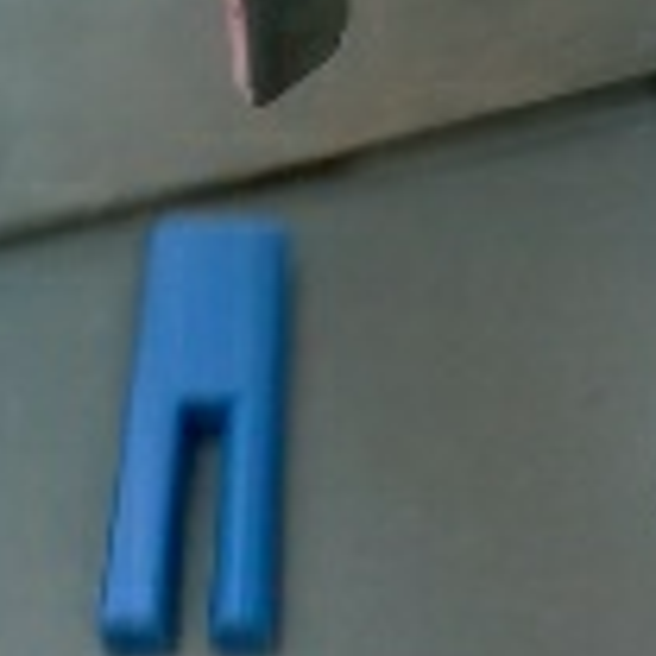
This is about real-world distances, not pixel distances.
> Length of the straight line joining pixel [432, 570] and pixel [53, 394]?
Approximately 0.112 meters.
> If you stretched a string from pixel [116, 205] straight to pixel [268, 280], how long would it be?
Approximately 0.058 meters.
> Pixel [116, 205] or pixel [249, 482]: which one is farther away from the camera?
Pixel [116, 205].
